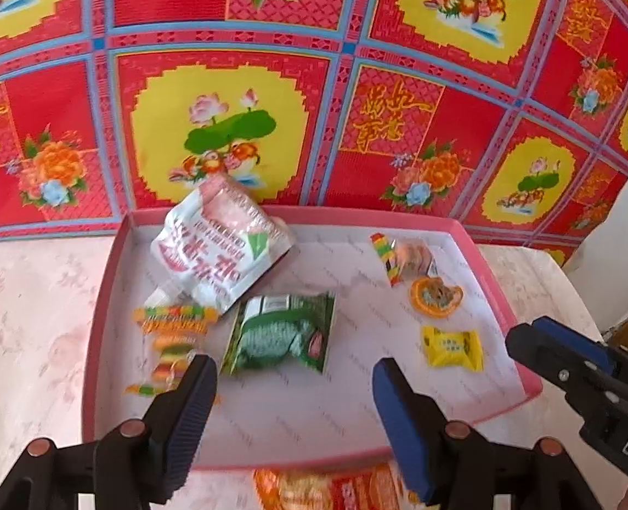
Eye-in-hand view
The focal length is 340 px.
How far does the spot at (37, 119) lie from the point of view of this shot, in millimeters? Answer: I'd estimate 151 mm.
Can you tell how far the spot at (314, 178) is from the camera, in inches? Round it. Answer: Maybe 10 in.
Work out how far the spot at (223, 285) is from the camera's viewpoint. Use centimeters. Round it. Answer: Looks like 20 cm.
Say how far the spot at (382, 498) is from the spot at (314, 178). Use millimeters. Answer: approx 214 mm
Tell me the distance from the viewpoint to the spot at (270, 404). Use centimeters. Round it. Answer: It's 18 cm away.
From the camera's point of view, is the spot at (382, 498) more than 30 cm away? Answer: no
